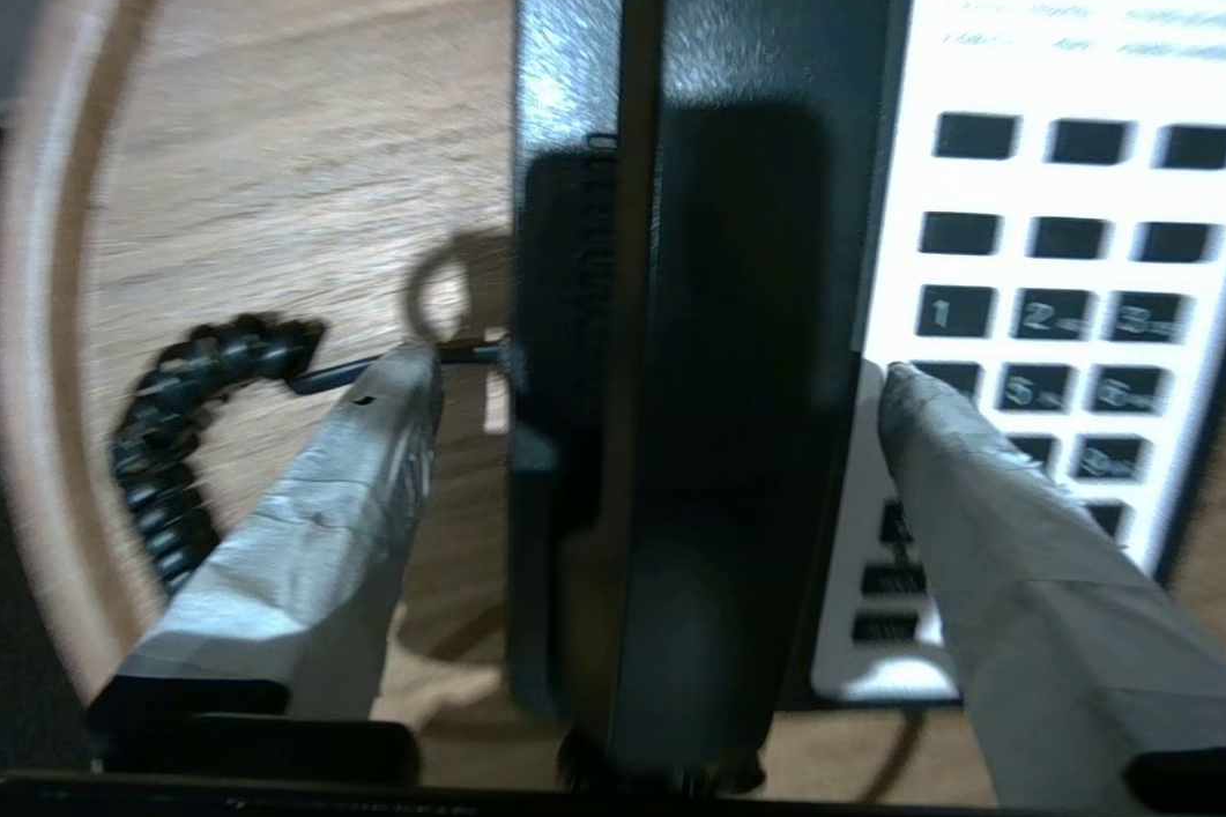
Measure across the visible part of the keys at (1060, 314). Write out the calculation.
Actual size ≈ 1.5 cm
Endpoints: (1018, 313), (1086, 316)
Size in the image = √((1086 - 1018)² + (316 - 313)²) = 68 px
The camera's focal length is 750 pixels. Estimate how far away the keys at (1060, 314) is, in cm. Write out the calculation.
Distance from the camera = focal length · actual size / size in the image = 750 · 1.5 / 68 = 16.5 cm
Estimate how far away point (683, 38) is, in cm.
8.7
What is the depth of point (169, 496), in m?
0.182
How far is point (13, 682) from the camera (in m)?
0.534
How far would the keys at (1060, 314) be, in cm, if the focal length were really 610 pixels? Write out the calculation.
Distance from the camera = focal length · actual size / size in the image = 610 · 1.5 / 68 = 13.5 cm
